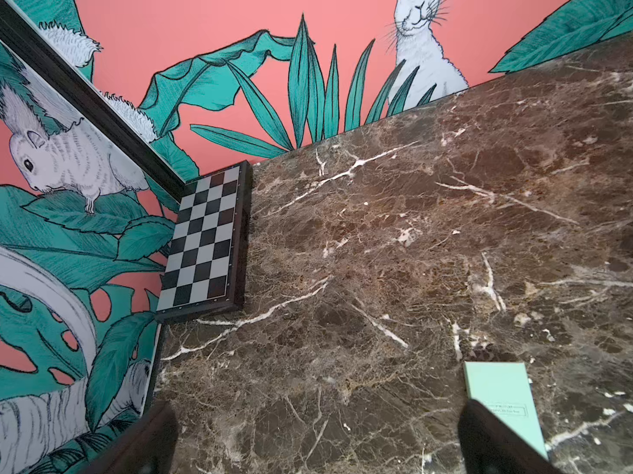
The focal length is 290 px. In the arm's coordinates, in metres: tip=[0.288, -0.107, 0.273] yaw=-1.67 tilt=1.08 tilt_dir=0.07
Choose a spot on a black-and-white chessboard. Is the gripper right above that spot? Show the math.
Black-and-white chessboard: pixel (202, 281)
Spot straight below the gripper: (391, 443)
Error right in the image ≈ -0.261 m
Error up in the image ≈ 0.208 m
Image right, in the arm's axes = (cos(yaw), sin(yaw)) = (cos(-1.67), sin(-1.67)) = (-0.099, -0.995)
Image up, in the arm's axes = (-sin(yaw), cos(yaw)) = (0.995, -0.099)
Move = error right × image right + error up × image up = -0.261 × (-0.099, -0.995) + 0.208 × (0.995, -0.099) = (0.233, 0.239) m
Goal = tip + move = (0.288, -0.107) + (0.233, 0.239) = (0.521, 0.132) m
Length of the move = √(0.233² + 0.239²) = 0.334 m
Lined up (within 0.02 m)? 0.334 ≥ 0.02, so no
